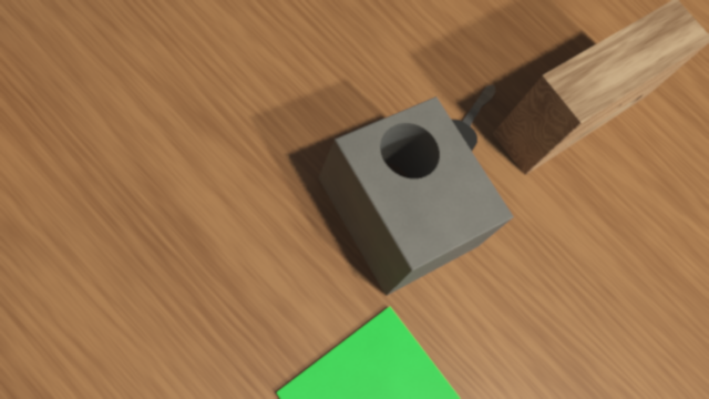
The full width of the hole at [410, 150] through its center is 2.9 cm.
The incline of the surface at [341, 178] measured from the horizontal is 90°.
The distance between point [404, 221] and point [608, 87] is 12.7 cm.
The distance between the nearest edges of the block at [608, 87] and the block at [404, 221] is 4.6 cm.
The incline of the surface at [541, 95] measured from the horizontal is 90°.
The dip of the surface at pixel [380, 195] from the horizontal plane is 0°.
